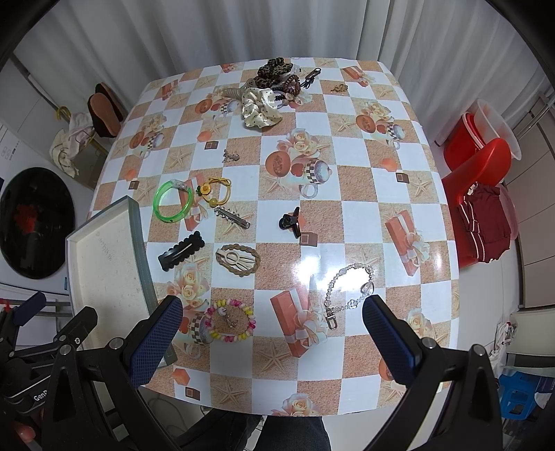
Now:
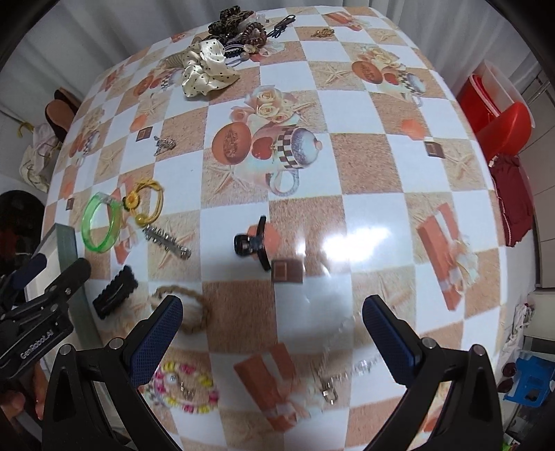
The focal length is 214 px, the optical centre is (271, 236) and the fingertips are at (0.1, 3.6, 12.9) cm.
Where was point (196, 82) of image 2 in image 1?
[255, 118]
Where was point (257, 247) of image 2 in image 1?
[293, 223]
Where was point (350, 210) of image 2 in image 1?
[345, 209]
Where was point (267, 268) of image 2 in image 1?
[297, 236]
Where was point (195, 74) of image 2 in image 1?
[255, 111]
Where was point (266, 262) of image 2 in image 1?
[298, 232]
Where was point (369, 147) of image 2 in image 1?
[359, 175]
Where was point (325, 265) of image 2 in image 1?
[330, 237]
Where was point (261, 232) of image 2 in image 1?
[296, 215]
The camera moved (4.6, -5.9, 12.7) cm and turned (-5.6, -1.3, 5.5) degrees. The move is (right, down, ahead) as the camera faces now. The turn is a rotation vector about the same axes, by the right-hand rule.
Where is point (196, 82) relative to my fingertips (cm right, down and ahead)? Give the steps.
Same point in image 1: (255, 118)
Lens distortion: too large to triangulate
Depth ≈ 18.9 cm
Right of the camera ≈ -8.8 cm
Down from the camera ≈ -17.9 cm
Offset = (right, down, depth) - fingertips = (-8.8, -17.9, 18.9) - (0.1, 3.6, 12.9) = (-8.9, -21.5, 6.0) cm
Would closing now pinch that exact spot? no
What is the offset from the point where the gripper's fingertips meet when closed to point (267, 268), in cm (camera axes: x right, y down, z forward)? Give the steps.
Same point in image 1: (297, 236)
Lens distortion: small
Without the rotation = (297, 236) rotated by (5.6, 1.3, -5.5) degrees = (301, 212)
Parallax in y = 212 - 268 = -56 px
Pixels from centre = 212 - 236 = -24 px
Depth = (focal length · move down - pixels from centre · move ahead) / parallax = (214 · (-5.9) - (-24) · 12.7) / (-56) = (-1262.6 - (-304.8)) / (-56) = -957.8 / (-56) = 17.1 cm
Right of the camera = (x - centre x) · depth / focal length = (267 - 271) · 17.1 / 214 = -0.3 cm
Down from the camera = (y - centre y) · depth / focal length = (268 - 236) · 17.1 / 214 = 2.6 cm
Offset = (right, down, depth) - fingertips = (-0.3, 2.6, 17.1) - (0.1, 3.6, 12.9) = (-0.4, -1.0, 4.2) cm
Would closing now pinch that exact spot? no
